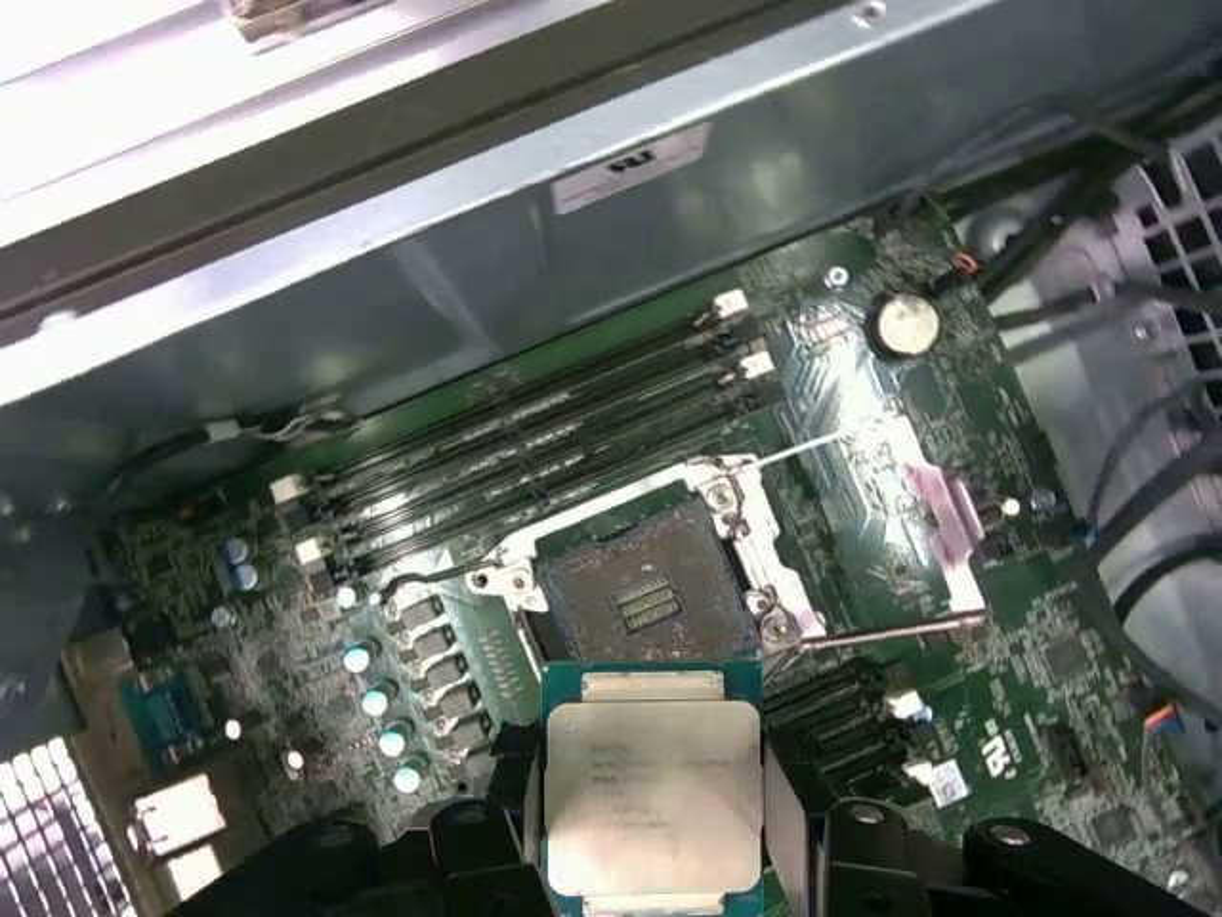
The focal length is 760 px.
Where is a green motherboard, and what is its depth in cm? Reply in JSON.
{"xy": [898, 461], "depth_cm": 25.0}
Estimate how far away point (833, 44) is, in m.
0.102
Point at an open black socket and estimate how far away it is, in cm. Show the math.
Position in the image: (638, 602)
Edge pixels: (537, 640), (736, 562)
Size in the image = sqrt((736 - 537)^2 + (640 - 562)^2) = 214 px
Actual size ≈ 7.0 cm
Depth = focal length * actual size / size in the image = 760 * 7.0 / 214 = 24.9 cm
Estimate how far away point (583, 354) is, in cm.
24.9
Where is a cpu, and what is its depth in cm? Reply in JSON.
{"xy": [652, 784], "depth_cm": 14.4}
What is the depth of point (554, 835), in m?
0.144
